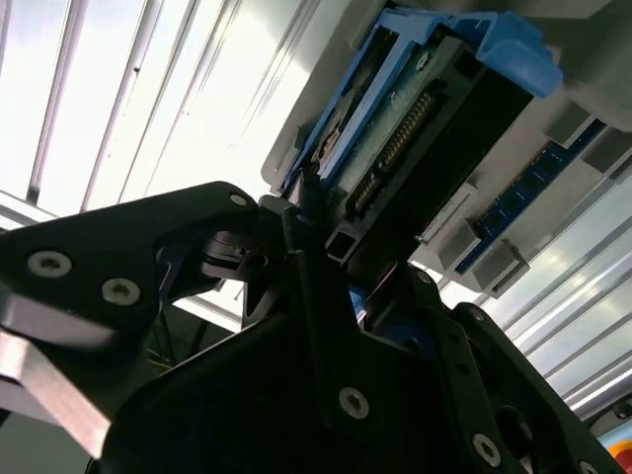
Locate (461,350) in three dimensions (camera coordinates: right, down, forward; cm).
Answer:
(3.5, 2.7, 9.2)

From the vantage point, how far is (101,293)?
6.6 centimetres

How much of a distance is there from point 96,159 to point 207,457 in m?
0.288

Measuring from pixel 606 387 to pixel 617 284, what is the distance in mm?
134

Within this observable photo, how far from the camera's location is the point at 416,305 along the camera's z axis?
0.357 feet

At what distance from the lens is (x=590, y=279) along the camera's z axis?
323 mm

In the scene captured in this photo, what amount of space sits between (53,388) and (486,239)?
10.62 inches

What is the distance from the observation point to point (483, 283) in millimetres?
299

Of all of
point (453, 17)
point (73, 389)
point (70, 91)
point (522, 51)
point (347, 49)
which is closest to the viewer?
point (73, 389)

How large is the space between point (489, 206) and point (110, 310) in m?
0.271

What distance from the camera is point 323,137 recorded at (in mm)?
198

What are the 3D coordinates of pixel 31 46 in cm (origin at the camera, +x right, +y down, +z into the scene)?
(-18.1, -12.1, 24.8)

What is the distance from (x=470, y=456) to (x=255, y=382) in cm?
3.8

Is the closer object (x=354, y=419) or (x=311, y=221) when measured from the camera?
(x=354, y=419)

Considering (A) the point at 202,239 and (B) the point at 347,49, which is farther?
(B) the point at 347,49

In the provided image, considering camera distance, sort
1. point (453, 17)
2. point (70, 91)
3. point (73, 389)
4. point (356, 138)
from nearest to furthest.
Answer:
point (73, 389), point (453, 17), point (356, 138), point (70, 91)

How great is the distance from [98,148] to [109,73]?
56mm

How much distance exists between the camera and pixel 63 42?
24.6 cm

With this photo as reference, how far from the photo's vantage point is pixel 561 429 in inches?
3.34

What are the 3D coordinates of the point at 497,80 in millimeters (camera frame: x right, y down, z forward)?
(45, -38, 96)

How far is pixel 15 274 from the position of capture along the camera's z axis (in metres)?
0.062

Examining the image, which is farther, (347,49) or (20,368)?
(347,49)

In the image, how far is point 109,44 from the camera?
0.246m
